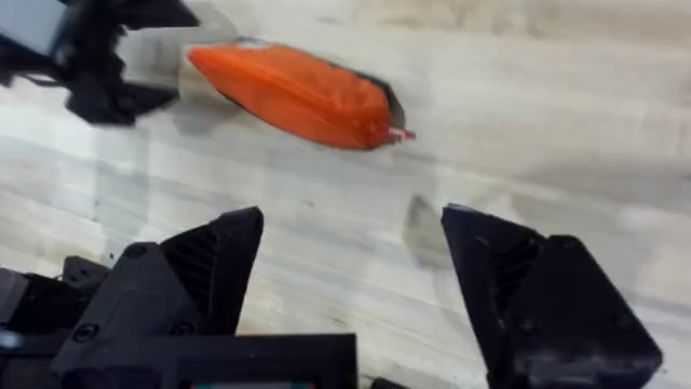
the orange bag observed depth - 36.7 centimetres
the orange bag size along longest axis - 25.0 centimetres
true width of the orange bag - 8.0 centimetres
